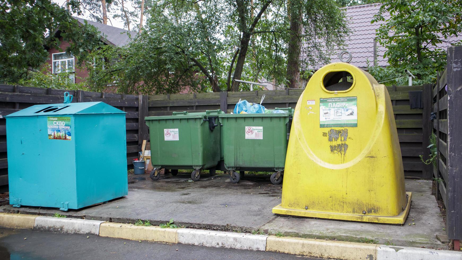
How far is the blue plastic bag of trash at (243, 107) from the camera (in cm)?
745.3
